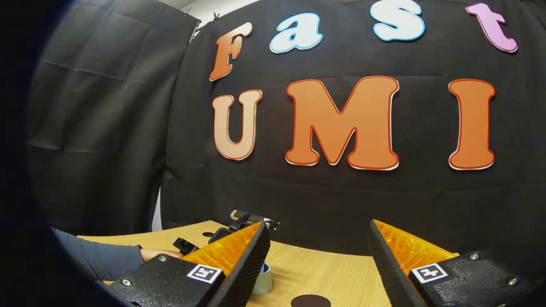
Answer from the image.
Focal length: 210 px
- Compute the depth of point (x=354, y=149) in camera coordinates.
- 50.6 cm
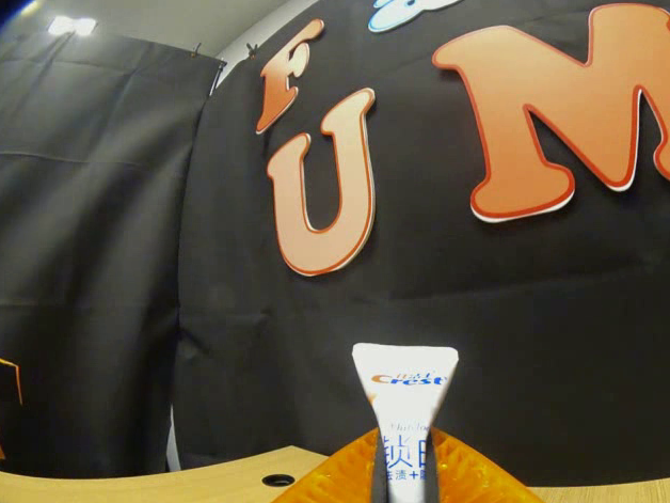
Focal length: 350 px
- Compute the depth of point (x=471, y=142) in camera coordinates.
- 34.1 cm
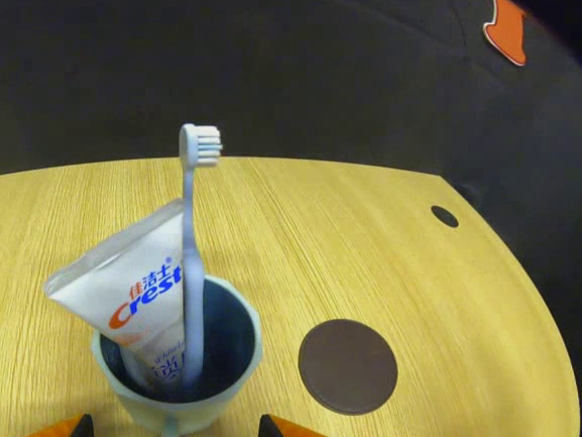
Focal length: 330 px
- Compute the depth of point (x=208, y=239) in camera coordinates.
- 32.4 cm
